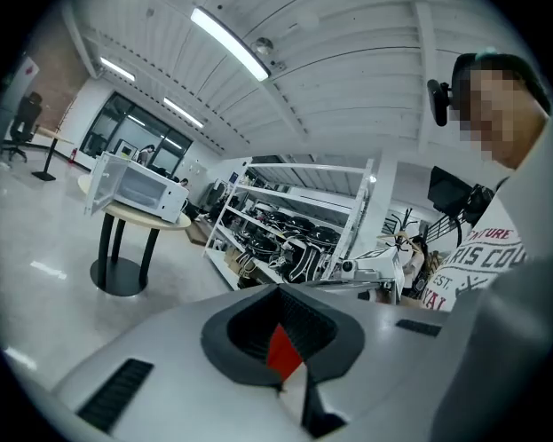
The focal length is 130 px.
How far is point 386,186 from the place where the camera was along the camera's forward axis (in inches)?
55.83

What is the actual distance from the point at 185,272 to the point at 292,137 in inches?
127.65

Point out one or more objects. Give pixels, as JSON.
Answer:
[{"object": "white microwave", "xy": [135, 191]}, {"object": "round pedestal table", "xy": [127, 220]}]

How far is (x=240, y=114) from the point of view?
256.7 cm

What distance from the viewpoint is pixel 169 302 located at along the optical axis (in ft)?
3.26

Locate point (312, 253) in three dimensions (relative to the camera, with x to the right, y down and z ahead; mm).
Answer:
(324, 297, 1186)

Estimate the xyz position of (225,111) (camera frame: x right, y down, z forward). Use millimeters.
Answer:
(-1250, -2652, 2590)

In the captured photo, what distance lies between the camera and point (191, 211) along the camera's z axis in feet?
13.21

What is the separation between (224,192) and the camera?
5180 millimetres

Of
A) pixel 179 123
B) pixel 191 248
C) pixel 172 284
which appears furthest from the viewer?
pixel 179 123

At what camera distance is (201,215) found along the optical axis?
4.17 meters

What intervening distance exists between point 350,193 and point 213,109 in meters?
3.68

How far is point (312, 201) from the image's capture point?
1.44m

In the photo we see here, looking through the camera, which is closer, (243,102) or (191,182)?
(243,102)

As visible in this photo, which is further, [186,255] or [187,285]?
[186,255]

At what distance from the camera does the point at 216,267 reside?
7.351ft

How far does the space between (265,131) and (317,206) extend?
2569mm

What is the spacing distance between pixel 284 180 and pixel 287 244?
1.49 meters
